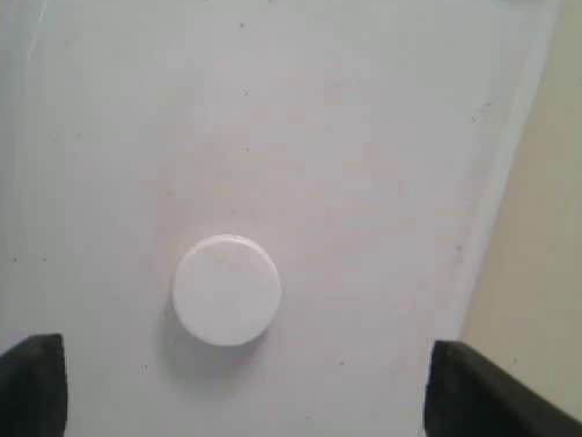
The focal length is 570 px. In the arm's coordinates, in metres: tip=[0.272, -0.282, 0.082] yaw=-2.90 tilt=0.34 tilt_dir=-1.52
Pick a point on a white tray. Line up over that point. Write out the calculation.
White tray: pixel (333, 121)
Spot straight below the gripper: (236, 309)
Gap right in the image ≈ 0.038 m
Gap up in the image ≈ 0.070 m
Image right, in the arm's axes = (cos(yaw), sin(yaw)) = (cos(-2.90), sin(-2.90)) = (-0.971, -0.239)
Image up, in the arm's axes = (-sin(yaw), cos(yaw)) = (0.239, -0.971)
Move = gap right × image right + gap up × image up = 0.038 × (-0.971, -0.239) + 0.070 × (0.239, -0.971) = (-0.020, -0.077) m
Target = tip + move = (0.272, -0.282) + (-0.020, -0.077) = (0.252, -0.359) m
Length of the move = √((-0.020)² + (-0.077)²) = 0.080 m
Lined up before moving (within 0.02 m)? 0.080 ≥ 0.02, so no
